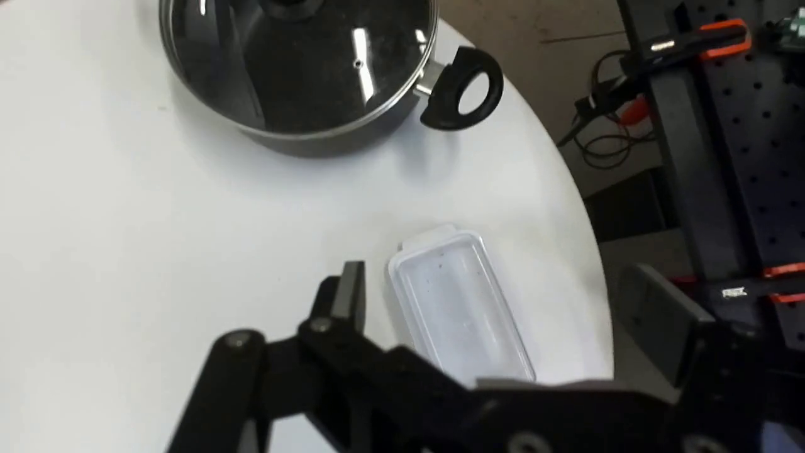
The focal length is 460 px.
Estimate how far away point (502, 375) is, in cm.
46.6
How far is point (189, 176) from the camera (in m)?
0.523
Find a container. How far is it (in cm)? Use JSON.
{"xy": [462, 309], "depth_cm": 47.9}
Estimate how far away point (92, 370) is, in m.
0.498
